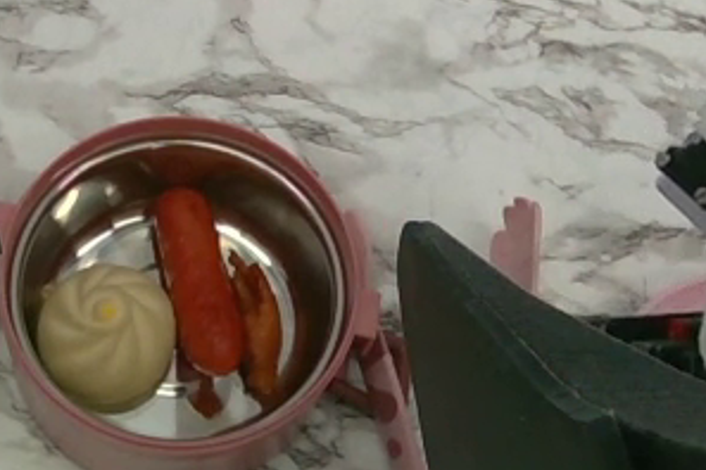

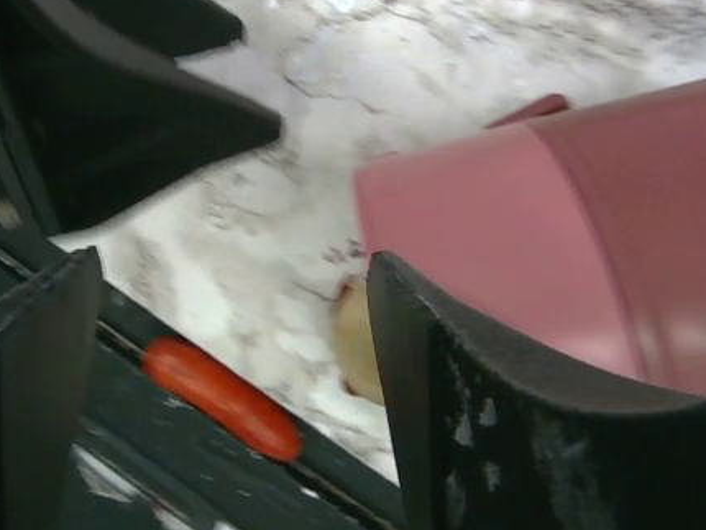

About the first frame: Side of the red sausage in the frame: left.
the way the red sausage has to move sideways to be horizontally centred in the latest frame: right.
